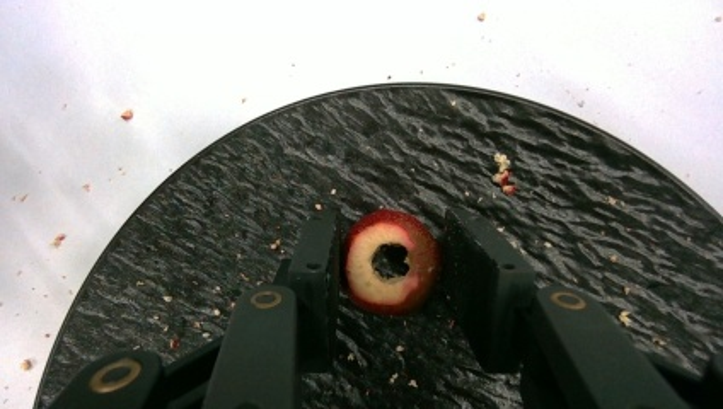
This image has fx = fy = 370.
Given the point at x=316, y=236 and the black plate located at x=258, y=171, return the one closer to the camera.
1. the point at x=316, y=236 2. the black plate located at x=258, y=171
1
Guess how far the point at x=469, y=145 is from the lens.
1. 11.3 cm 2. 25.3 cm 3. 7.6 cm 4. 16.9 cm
1
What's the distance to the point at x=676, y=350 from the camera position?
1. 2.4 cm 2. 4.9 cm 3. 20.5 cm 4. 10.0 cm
4
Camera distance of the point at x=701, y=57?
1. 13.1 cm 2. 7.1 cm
1
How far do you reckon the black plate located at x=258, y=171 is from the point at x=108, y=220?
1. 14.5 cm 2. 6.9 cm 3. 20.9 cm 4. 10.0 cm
2
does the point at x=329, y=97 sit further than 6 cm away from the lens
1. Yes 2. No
1
